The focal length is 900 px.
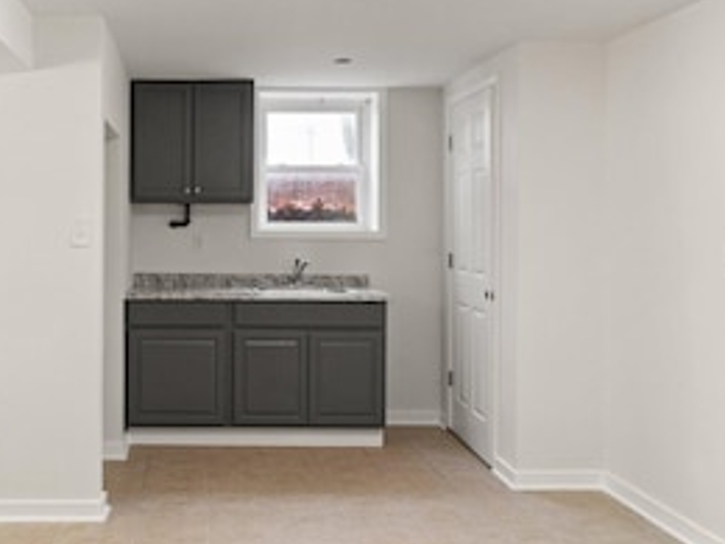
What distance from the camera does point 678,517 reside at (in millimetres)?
4314

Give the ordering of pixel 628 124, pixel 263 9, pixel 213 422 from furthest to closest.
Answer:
1. pixel 213 422
2. pixel 628 124
3. pixel 263 9

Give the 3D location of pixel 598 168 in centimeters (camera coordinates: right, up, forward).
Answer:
(122, 56, 500)

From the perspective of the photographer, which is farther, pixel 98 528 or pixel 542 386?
pixel 542 386

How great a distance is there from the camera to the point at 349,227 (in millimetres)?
6504

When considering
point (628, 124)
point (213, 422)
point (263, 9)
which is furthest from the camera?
point (213, 422)

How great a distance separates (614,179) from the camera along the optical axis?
4882mm

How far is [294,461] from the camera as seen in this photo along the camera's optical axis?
540 centimetres

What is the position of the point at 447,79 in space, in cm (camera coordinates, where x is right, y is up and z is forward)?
(54, 129, 610)

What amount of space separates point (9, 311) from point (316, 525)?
174 cm

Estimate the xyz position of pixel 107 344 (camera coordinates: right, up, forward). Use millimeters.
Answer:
(-1513, -428, 5188)

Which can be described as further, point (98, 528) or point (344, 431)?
point (344, 431)

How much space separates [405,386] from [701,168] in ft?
9.78

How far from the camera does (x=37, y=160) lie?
4.03m

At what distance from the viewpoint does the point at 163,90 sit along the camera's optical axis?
5.74 metres

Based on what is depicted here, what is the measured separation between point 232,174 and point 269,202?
627 mm

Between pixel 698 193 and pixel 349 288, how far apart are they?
277cm

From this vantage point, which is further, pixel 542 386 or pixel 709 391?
pixel 542 386

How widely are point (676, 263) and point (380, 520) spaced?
1.79m

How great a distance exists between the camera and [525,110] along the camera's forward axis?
195 inches

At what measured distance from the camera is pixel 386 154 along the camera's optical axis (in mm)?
6464

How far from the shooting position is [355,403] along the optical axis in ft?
18.9

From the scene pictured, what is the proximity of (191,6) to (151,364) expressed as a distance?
2451 millimetres
